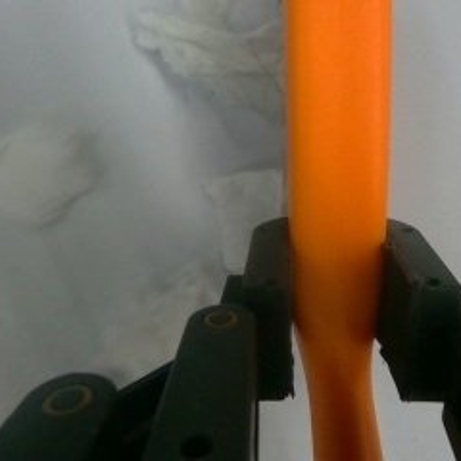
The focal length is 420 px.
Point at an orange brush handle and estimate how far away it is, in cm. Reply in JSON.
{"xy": [339, 29], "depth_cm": 8.0}
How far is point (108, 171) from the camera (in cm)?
14.4
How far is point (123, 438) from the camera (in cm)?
6.1
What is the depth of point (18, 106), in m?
0.138
